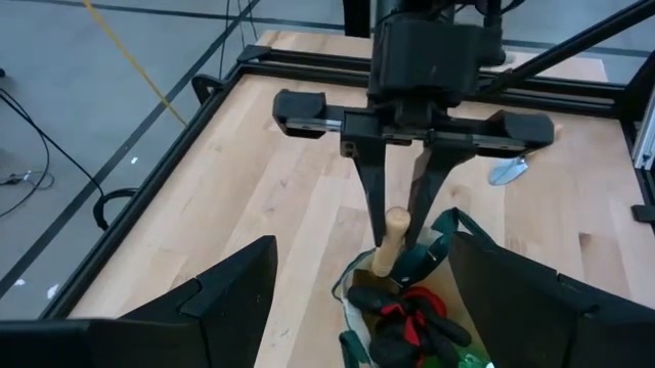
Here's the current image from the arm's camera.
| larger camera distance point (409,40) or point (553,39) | point (553,39) |
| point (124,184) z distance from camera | 6 feet |
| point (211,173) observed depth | 2 feet |
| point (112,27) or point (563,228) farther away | point (112,27) |
